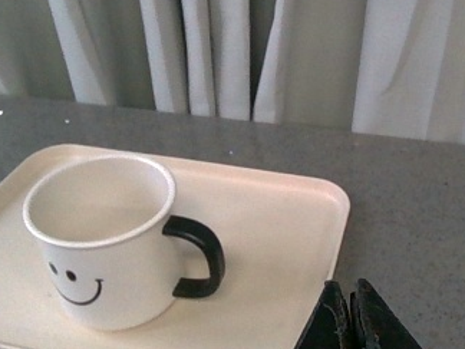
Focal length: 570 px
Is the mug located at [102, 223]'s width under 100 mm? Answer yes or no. yes
